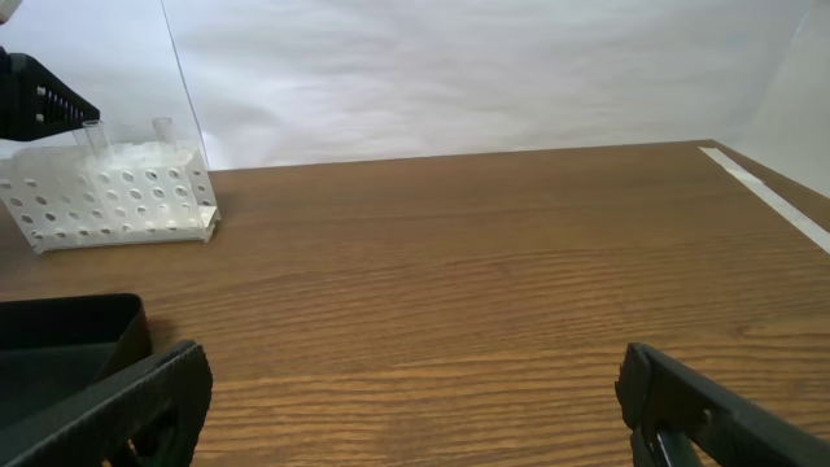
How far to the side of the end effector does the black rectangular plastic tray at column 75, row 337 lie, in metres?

0.27 metres left, roughly.

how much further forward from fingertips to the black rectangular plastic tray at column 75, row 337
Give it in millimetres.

Something like 143 millimetres.

